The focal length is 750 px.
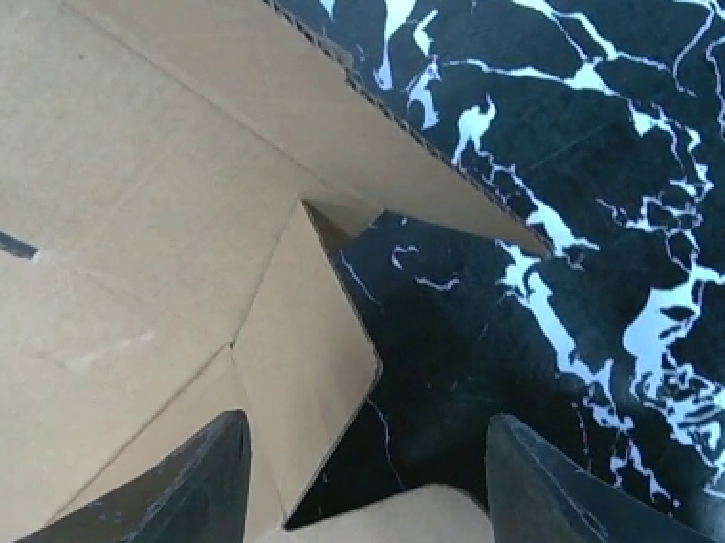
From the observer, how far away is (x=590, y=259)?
0.206m

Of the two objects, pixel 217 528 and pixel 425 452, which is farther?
pixel 425 452

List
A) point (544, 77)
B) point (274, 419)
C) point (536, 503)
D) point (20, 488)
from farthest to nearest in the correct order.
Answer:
point (20, 488) > point (544, 77) > point (274, 419) > point (536, 503)

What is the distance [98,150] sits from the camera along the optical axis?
0.171 meters

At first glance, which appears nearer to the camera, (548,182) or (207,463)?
(207,463)

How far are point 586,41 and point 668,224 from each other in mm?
57

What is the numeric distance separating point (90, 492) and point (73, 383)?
59 mm

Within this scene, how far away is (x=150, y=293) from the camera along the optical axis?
0.203 metres

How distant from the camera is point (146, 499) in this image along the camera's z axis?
0.323ft

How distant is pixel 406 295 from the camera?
0.227m

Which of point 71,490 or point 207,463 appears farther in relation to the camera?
point 71,490

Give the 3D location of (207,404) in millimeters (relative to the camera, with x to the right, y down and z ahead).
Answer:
(-48, 41, 230)

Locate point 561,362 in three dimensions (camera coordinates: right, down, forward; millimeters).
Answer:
(55, 25, 206)

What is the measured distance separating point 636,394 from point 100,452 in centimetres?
16.8

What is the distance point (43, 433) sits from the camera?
229 mm

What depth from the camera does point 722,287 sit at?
0.629 ft

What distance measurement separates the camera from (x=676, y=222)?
19.8cm

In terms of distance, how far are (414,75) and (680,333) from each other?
109 millimetres

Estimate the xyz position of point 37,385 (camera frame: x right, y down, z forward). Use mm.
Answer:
(-94, 33, 215)

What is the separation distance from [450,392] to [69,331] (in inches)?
4.26

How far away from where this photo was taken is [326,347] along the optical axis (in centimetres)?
17.6

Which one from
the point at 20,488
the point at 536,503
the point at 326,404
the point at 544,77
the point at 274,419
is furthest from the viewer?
the point at 20,488

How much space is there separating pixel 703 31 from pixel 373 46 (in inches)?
3.76
